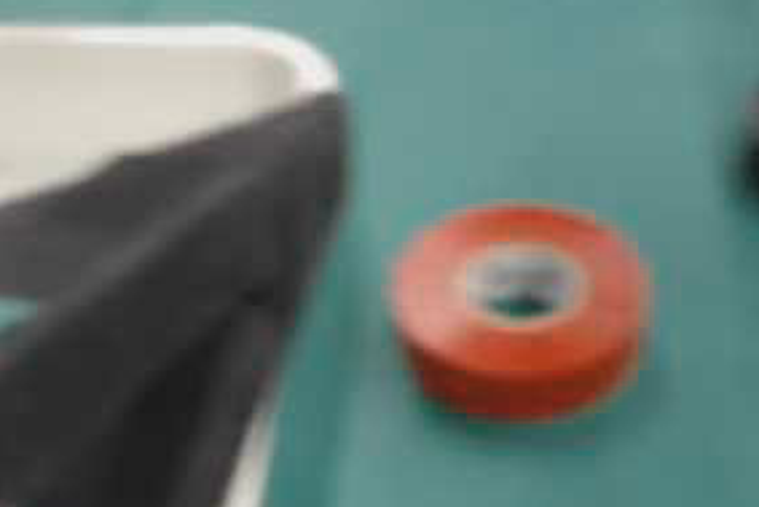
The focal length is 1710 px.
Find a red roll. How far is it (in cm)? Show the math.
Position in the image: (521, 299)
Edges: (395, 312), (647, 312)
Apparent size = 647 − 395 = 252 px
Physical size ≈ 7.4 cm
Depth = focal length × physical size ÷ apparent size = 1710 × 7.4 ÷ 252 = 50.2 cm
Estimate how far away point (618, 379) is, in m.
0.50
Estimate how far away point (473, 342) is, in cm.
49.1
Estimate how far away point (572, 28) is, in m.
0.67
